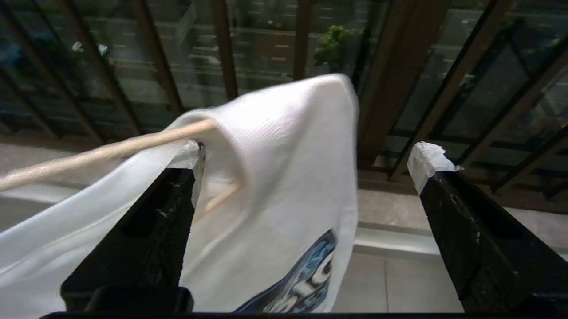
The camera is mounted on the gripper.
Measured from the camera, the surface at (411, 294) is 83 cm away.
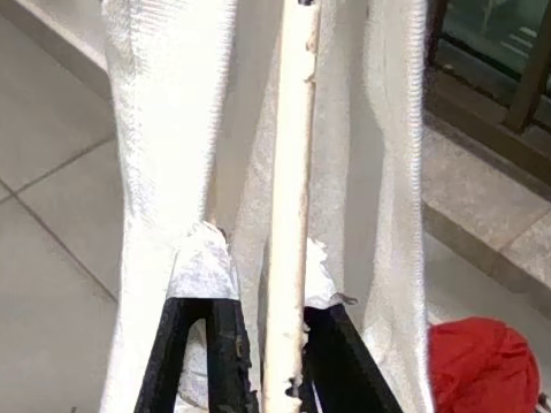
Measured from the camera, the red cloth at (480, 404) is 56 cm away.
